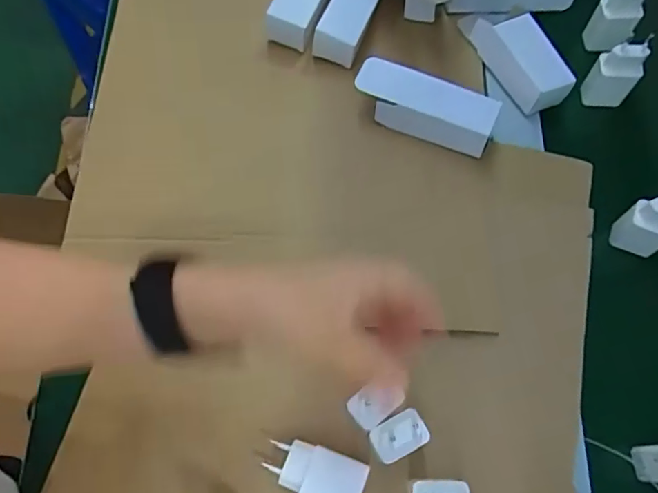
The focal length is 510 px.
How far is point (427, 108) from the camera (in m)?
0.47
